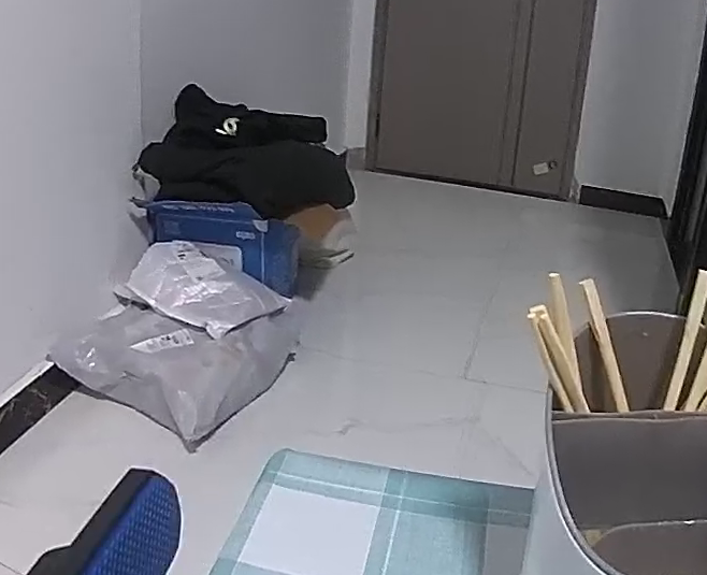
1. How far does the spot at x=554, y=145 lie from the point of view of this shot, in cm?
about 250 centimeters
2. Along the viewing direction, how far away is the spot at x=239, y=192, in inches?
about 51 inches
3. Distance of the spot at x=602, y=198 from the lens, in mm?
about 2505 millimeters
